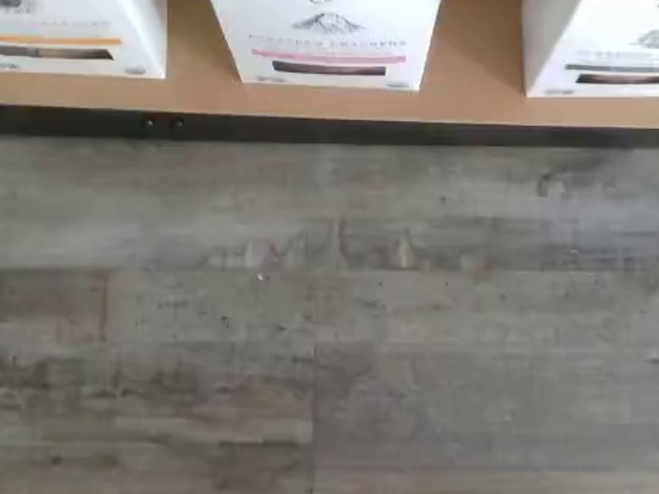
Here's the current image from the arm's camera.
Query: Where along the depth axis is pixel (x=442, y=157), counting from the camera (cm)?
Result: 66.9 centimeters
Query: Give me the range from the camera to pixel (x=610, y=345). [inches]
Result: 25.2 inches
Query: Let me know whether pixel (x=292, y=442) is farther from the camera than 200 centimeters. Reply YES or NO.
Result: NO
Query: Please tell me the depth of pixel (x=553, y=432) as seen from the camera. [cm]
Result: 62.8 centimeters
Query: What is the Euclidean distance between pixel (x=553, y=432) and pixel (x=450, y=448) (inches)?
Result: 2.9 inches
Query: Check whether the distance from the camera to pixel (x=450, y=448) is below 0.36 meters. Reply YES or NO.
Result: NO
